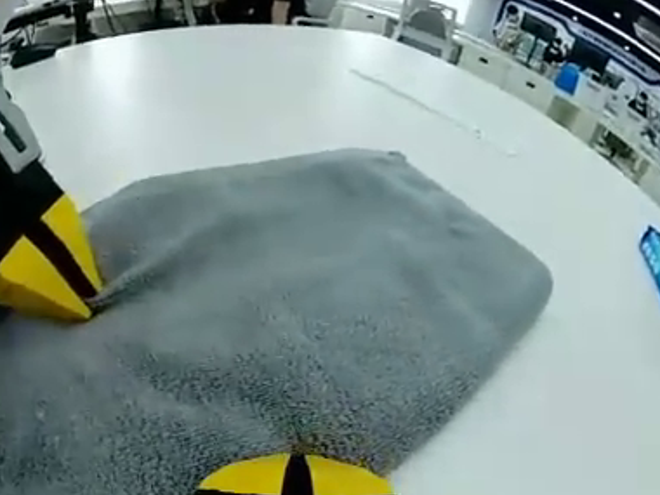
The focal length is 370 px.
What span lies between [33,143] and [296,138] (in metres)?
0.221

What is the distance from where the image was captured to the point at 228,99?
0.356 m

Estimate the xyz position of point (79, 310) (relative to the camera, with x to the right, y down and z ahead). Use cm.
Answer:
(-10.0, 2.3, 12.0)

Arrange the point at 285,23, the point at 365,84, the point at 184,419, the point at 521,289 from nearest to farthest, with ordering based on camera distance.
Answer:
the point at 184,419 < the point at 521,289 < the point at 365,84 < the point at 285,23

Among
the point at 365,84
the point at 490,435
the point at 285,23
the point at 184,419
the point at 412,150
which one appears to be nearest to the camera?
the point at 184,419

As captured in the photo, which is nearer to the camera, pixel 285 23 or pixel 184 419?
pixel 184 419

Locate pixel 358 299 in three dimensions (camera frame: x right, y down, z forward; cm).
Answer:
(1.3, 2.3, 16.0)

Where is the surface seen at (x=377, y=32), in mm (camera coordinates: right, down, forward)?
(449, -1852, 2742)

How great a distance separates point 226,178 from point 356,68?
0.479 meters

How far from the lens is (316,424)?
0.114 meters

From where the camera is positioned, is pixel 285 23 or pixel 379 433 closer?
pixel 379 433

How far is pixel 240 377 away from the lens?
4.72 inches

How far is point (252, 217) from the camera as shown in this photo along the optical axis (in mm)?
188

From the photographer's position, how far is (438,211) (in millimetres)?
233

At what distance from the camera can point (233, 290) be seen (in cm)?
15.0

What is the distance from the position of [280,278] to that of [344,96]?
1.148 feet

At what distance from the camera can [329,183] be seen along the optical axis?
230mm

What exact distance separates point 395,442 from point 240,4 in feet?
7.659

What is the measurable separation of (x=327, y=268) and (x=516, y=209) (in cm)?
23.6

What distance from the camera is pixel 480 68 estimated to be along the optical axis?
230.2 cm

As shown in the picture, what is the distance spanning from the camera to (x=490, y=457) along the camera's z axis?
131 mm

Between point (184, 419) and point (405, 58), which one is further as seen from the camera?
point (405, 58)

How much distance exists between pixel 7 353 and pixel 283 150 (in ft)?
0.791
